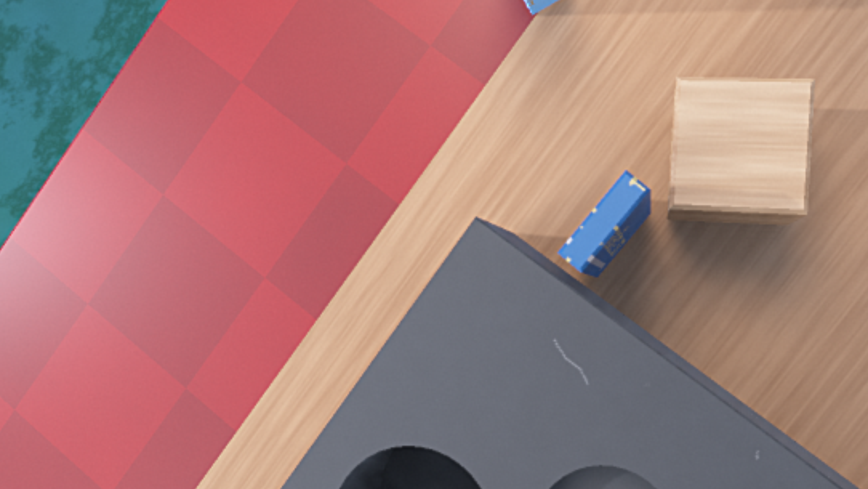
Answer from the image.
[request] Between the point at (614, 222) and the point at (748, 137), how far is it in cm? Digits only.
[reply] 4.5
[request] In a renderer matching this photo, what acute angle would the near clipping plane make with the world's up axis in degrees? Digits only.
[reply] 74
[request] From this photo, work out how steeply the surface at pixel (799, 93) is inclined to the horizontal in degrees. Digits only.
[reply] 0
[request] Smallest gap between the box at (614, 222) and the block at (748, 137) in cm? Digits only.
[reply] 0.5
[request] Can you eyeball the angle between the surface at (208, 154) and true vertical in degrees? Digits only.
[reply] 90
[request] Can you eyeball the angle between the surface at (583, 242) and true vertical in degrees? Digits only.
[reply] 89
